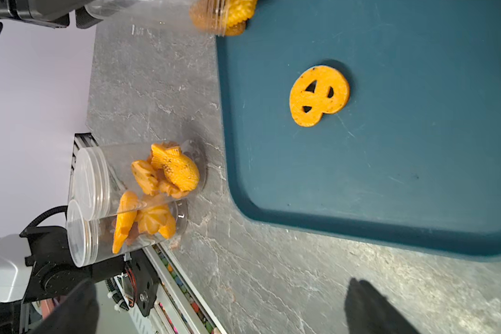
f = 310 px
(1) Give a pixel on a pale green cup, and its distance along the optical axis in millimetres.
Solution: No pale green cup visible.
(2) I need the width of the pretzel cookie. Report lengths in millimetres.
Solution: 46
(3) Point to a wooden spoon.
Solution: Not in frame.
